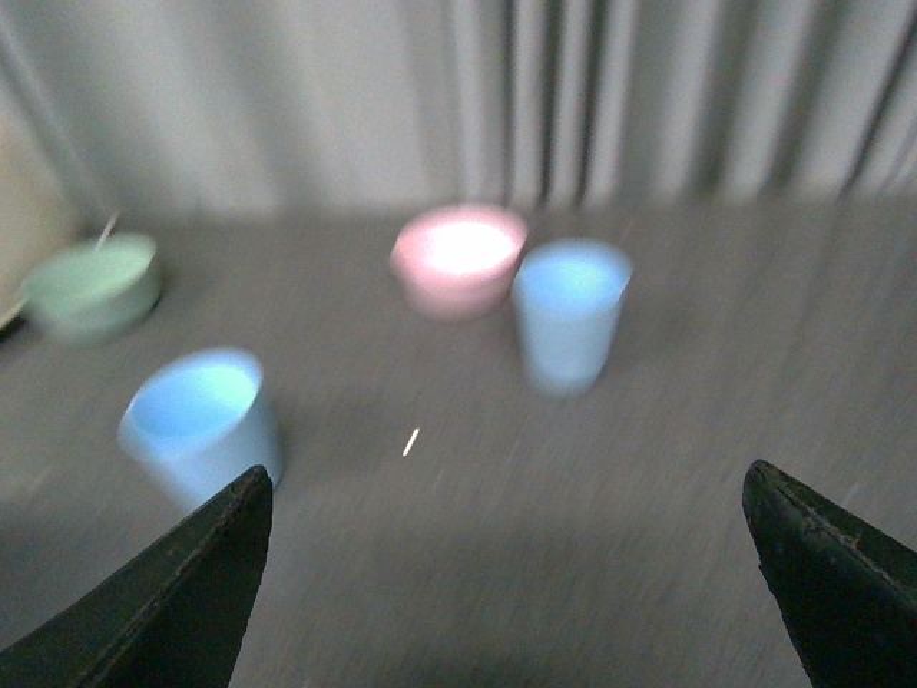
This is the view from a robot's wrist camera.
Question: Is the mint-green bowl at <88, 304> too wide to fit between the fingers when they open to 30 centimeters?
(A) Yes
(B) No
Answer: B

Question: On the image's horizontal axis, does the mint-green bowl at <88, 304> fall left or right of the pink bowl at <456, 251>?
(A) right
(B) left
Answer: B

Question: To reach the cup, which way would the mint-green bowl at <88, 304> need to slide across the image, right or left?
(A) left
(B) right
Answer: B

